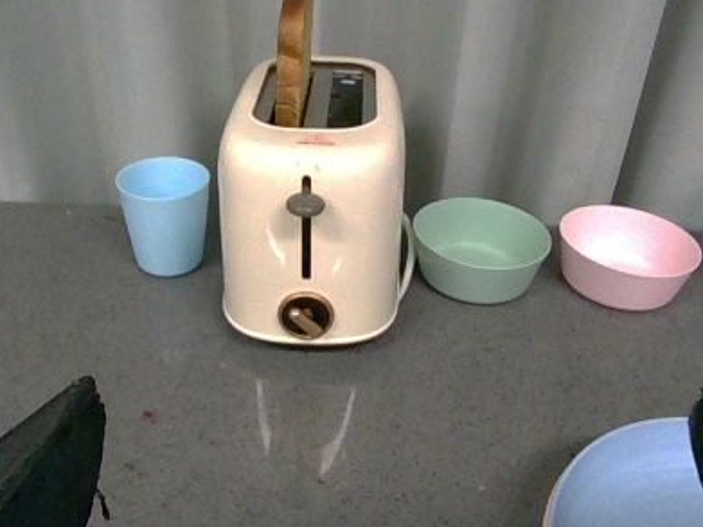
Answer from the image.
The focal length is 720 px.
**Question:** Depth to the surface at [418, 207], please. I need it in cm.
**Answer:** 74.7 centimeters

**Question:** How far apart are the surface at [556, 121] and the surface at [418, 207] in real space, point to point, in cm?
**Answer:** 16.0 centimeters

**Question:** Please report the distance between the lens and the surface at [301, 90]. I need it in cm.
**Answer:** 52.2 centimeters

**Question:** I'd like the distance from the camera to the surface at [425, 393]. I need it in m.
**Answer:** 0.519 meters

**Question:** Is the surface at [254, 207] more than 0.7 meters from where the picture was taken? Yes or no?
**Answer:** no

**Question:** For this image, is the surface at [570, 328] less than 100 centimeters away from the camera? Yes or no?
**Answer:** yes

